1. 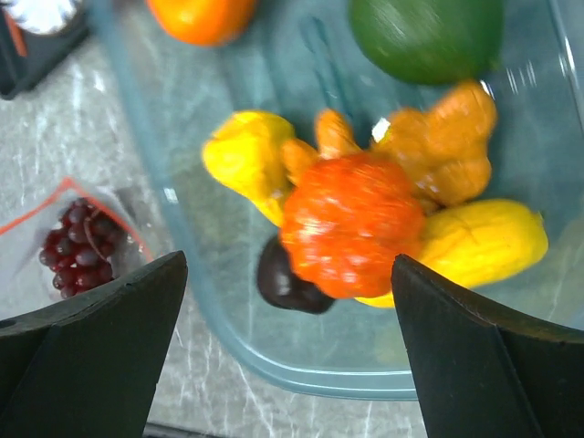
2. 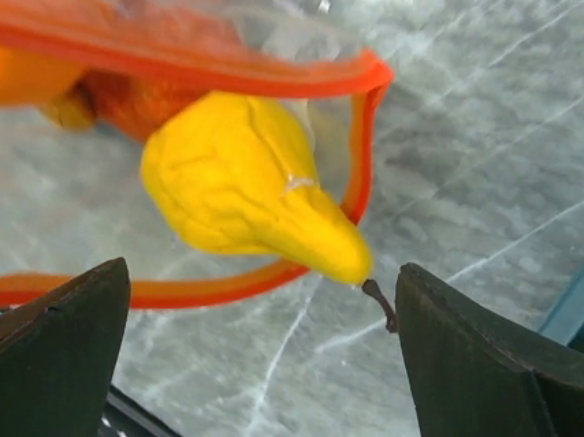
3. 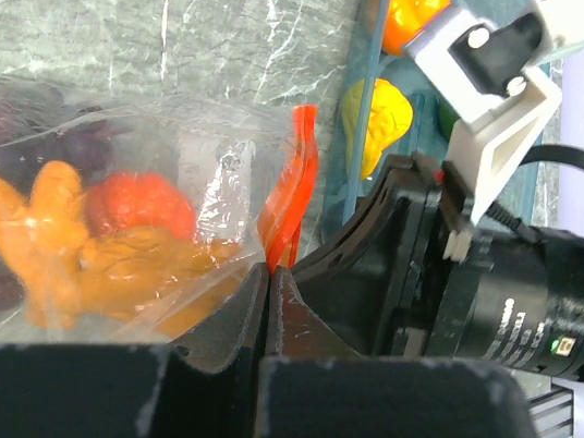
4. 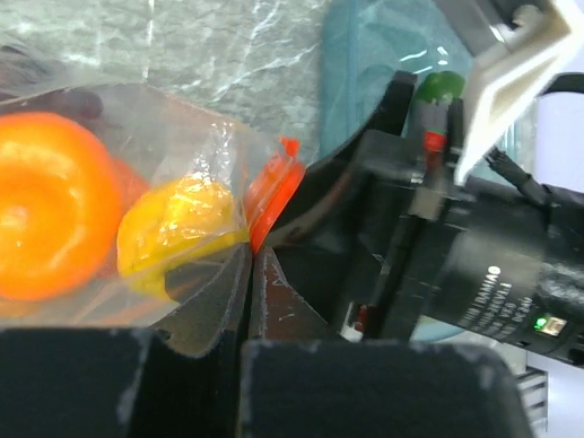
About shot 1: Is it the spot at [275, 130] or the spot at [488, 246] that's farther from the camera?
the spot at [275, 130]
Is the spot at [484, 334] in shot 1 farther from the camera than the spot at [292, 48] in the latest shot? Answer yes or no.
no
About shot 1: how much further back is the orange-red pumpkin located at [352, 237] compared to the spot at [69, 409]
10.3 cm
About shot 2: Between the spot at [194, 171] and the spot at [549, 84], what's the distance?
15.6 cm
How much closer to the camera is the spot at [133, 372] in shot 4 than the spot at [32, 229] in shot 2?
28.7 cm
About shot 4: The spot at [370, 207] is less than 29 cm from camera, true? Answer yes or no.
yes
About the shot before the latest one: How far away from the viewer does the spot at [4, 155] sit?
26.2 cm
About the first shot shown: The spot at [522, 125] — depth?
20.5 cm
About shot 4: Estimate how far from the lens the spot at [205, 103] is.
35.4 cm
